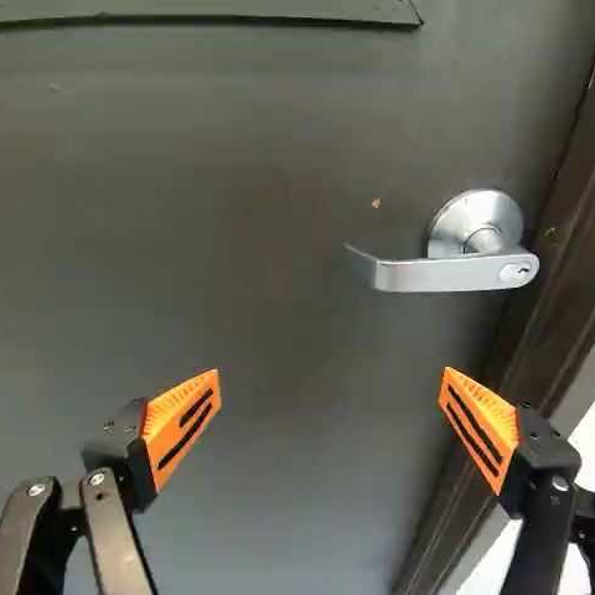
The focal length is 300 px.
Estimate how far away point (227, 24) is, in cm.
18.3
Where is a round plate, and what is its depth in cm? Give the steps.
Position in the image: (474, 211)
Edges: (429, 229), (521, 211)
Size in the image = sqrt((521 - 429)^2 + (229 - 211)^2) = 94 px
Actual size: about 8.2 cm
Depth = focal length * actual size / size in the image = 300 * 8.2 / 94 = 26.2 cm
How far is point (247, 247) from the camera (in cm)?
25.9
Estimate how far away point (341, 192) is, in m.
0.242
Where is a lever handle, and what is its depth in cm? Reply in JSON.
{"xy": [476, 254], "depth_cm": 21.2}
